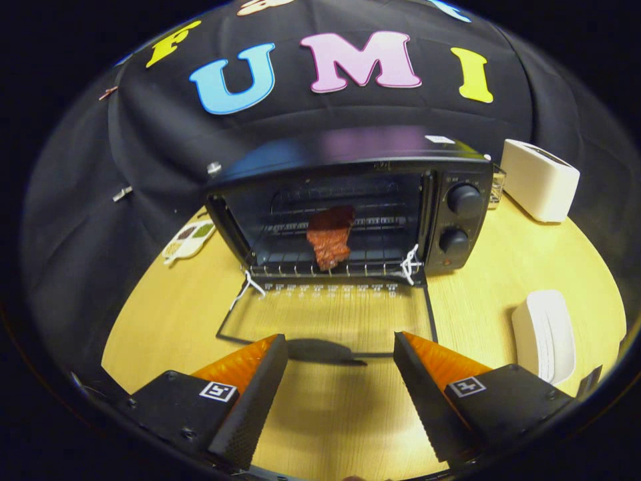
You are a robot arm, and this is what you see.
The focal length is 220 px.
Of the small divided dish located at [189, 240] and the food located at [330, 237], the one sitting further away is the small divided dish.
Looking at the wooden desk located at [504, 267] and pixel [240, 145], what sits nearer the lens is the wooden desk located at [504, 267].
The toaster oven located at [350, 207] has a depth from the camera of 330 millimeters.
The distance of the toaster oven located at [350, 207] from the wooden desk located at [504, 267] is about 277 millimeters.
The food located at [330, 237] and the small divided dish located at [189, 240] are 423 millimeters apart.
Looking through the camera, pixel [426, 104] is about 525 millimeters away.
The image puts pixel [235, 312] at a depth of 307 millimeters.
